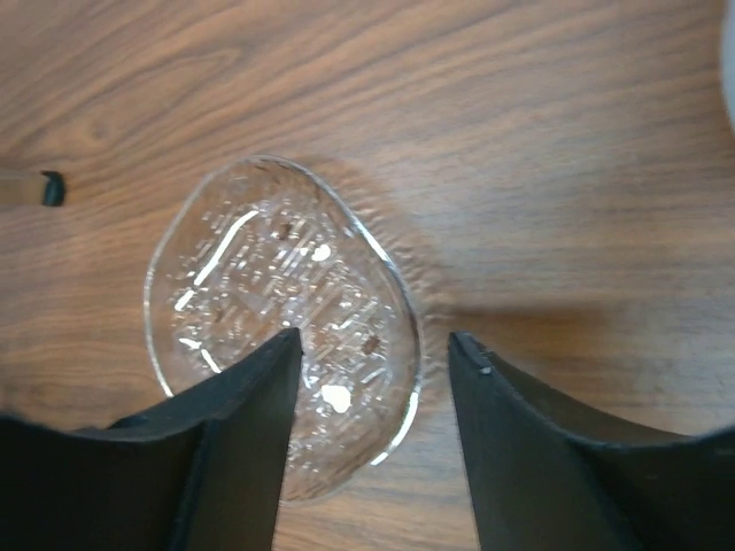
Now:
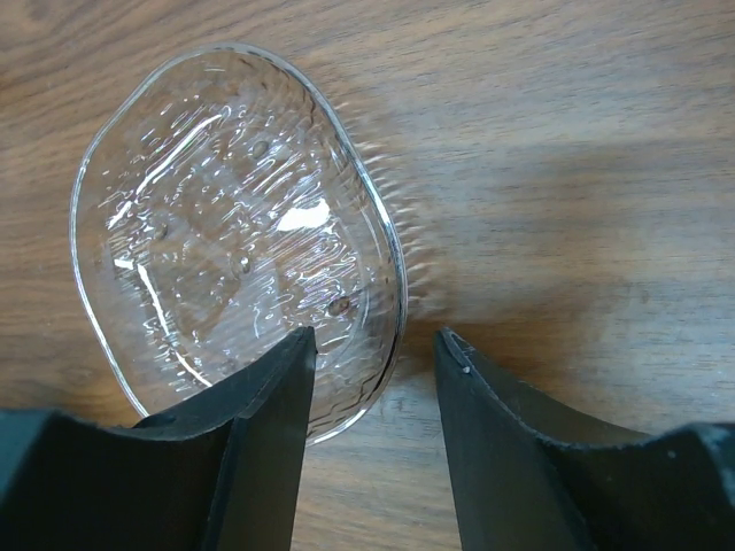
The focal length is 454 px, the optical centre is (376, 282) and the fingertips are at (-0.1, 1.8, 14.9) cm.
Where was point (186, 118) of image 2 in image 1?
[223, 220]
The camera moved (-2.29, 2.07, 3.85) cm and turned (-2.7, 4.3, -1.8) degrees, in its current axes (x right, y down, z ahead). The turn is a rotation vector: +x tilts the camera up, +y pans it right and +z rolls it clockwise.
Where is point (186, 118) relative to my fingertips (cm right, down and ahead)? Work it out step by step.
Match in image 1: (223, 220)
Lens distortion: small
Corrected for the turn = (223, 220) rotated by (2.7, -4.3, 1.8) degrees = (185, 190)
Disparity in y = 190 - 118 = 72 px
Pixels from centre = 190 - 282 = -92 px
Depth = (focal length · move down - pixels from centre · move ahead) / disparity = (454 · 2.07 - (-92) · 3.85) / 72 = (939.78 - (-354.2)) / 72 = 1293.98 / 72 = 18.0 cm
Right of the camera = (x - centre x) · depth / focal length = (186 - 376) · 18.0 / 454 = -7.5 cm
Down from the camera = (y - centre y) · depth / focal length = (118 - 282) · 18.0 / 454 = -6.5 cm
From the fingertips = (right, down, depth) - fingertips = (-7.5, -6.5, 18.0) - (-0.1, 1.8, 14.9) = (-7.4, -8.3, 3.1) cm
Is that point where the fingertips would close? no
